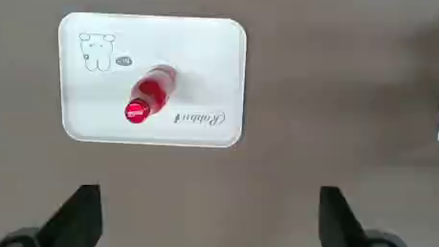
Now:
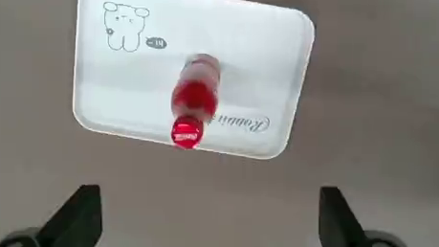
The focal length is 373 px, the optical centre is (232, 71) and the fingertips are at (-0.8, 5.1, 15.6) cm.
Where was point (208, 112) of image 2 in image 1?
[158, 99]
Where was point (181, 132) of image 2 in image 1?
[132, 110]
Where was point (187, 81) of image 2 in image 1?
[143, 81]
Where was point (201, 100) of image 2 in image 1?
[151, 90]
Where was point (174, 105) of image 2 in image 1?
[131, 96]
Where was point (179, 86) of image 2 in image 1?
[136, 84]
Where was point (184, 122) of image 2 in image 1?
[135, 103]
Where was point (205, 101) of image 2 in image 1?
[155, 92]
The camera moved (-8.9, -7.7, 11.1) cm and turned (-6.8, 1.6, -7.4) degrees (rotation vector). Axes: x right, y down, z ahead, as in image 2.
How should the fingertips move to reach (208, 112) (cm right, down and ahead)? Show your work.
In image 1: (158, 99)
Lens distortion: small
With the camera's turn undone = (158, 99) rotated by (6.8, -1.6, 7.4) degrees = (147, 44)
Disparity in y = 44 − 112 = -68 px
Pixels from centre = 44 − 71 = -27 px
Depth = (focal length × move down − pixels from centre × move ahead) / disparity = (373 × (-7.7) − (-27) × 11.1) / (-68) = (-2872.1 − (-299.7)) / (-68) = -2572.4 / (-68) = 37.8 cm
Right of the camera = (x − centre x) × depth / focal length = (208 − 232) × 37.8 / 373 = -2.4 cm
Down from the camera = (y − centre y) × depth / focal length = (112 − 71) × 37.8 / 373 = 4.2 cm
Offset = (right, down, depth) − fingertips = (-2.4, 4.2, 37.8) − (-0.8, 5.1, 15.6) = (-1.6, -0.9, 22.2) cm
Between the fingers? no
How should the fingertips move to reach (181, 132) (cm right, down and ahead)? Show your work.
In image 1: (132, 110)
Lens distortion: small
With the camera's turn undone = (132, 110) rotated by (6.8, -1.6, 7.4) degrees = (120, 52)
Disparity in y = 52 − 132 = -80 px
Pixels from centre = 52 − 71 = -19 px
Depth = (focal length × move down − pixels from centre × move ahead) / disparity = (373 × (-7.7) − (-19) × 11.1) / (-80) = (-2872.1 − (-210.9)) / (-80) = -2661.2 / (-80) = 33.3 cm
Right of the camera = (x − centre x) × depth / focal length = (181 − 232) × 33.3 / 373 = -4.6 cm
Down from the camera = (y − centre y) × depth / focal length = (132 − 71) × 33.3 / 373 = 5.4 cm
Offset = (right, down, depth) − fingertips = (-4.6, 5.4, 33.3) − (-0.8, 5.1, 15.6) = (-3.8, 0.3, 17.7) cm
Between the fingers? no
